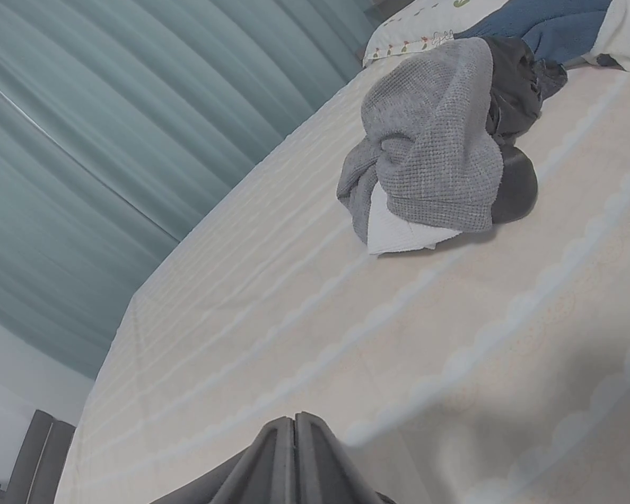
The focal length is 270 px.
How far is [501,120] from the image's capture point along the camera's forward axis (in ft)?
0.785

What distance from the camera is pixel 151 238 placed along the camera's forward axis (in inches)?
56.11

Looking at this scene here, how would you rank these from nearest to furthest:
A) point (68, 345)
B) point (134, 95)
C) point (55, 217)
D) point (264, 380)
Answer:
point (264, 380) → point (134, 95) → point (55, 217) → point (68, 345)

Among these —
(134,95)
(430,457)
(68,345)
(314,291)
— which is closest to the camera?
(430,457)

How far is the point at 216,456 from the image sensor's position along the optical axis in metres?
0.229

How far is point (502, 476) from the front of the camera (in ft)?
0.337

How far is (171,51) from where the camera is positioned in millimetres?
1021

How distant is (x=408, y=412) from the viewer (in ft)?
0.528

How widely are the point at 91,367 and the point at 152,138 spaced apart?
2.097 m

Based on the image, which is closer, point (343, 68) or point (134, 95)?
point (134, 95)

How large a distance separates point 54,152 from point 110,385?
131.2 centimetres

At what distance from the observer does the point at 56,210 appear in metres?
1.202

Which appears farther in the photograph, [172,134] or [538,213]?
[172,134]

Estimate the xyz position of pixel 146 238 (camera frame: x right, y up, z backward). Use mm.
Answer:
(-967, 94, -1416)

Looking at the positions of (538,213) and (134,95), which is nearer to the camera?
(538,213)

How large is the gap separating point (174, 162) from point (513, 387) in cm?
150.1

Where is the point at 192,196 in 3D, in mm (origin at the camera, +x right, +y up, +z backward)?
(-641, 301, -1364)

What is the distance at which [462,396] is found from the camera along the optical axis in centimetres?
14.7

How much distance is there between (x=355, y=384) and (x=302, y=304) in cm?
12.5

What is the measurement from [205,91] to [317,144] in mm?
839

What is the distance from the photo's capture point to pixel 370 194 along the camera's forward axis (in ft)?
0.976

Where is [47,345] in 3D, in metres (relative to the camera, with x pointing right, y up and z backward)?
(-2.214, -0.735, -1.567)

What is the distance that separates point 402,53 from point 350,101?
0.770ft
